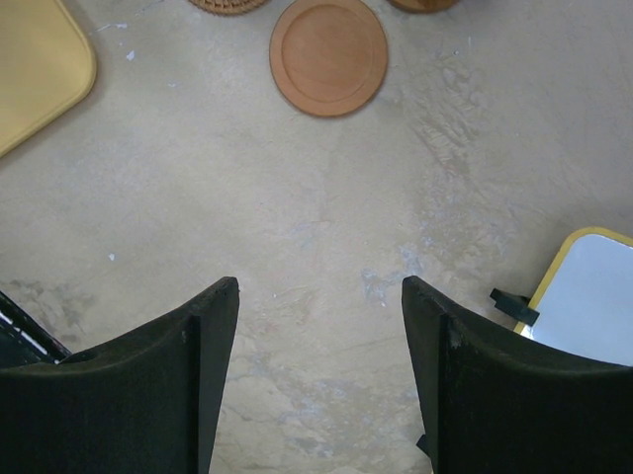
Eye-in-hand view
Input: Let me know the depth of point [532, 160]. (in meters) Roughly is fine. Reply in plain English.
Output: Along the camera's viewing axis, point [532, 160] is 0.32 m out.
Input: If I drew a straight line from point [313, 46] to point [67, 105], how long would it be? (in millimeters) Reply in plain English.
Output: Measured in 3D, the distance from point [313, 46] to point [67, 105] is 198 mm.
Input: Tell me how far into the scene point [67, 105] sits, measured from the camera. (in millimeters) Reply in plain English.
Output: Point [67, 105] appears at a camera distance of 302 mm.
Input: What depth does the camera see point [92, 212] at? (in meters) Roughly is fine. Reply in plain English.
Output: From the viewpoint of this photo, point [92, 212] is 0.33 m away.
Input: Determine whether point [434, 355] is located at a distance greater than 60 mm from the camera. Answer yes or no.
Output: yes
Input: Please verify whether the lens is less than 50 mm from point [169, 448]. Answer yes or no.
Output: no
